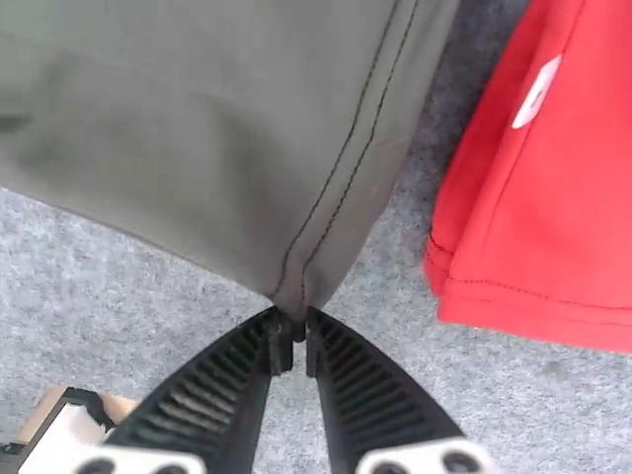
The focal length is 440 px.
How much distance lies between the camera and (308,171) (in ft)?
0.478

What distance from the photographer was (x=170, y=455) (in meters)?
0.072

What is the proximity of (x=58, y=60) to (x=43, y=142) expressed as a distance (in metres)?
0.027

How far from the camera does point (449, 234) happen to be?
154 mm

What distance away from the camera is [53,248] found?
18.3 cm

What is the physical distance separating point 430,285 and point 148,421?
0.125 meters

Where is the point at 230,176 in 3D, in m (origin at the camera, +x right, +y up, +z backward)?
(-0.032, 0.021, -0.149)

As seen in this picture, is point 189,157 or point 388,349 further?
point 388,349

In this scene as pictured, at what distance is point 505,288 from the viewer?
150 mm

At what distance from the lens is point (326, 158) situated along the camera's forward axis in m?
0.144

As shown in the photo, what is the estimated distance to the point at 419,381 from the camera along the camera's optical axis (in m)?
0.205

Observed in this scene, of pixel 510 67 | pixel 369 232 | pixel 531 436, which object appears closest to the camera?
pixel 510 67

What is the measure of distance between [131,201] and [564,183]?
0.450 feet

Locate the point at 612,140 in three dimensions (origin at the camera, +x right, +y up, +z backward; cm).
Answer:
(7.8, 2.6, -12.1)

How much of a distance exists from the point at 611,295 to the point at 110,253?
18.6cm

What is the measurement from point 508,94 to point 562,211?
39mm

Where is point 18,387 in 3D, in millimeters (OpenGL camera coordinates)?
(-153, -75, -222)

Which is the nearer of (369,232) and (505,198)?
(505,198)

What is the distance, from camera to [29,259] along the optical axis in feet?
0.611

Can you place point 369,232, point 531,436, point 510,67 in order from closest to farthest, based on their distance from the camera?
point 510,67, point 369,232, point 531,436

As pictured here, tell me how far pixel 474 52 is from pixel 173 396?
0.427ft

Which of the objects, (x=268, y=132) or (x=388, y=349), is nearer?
(x=268, y=132)

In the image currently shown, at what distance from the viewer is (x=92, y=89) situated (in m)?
0.143
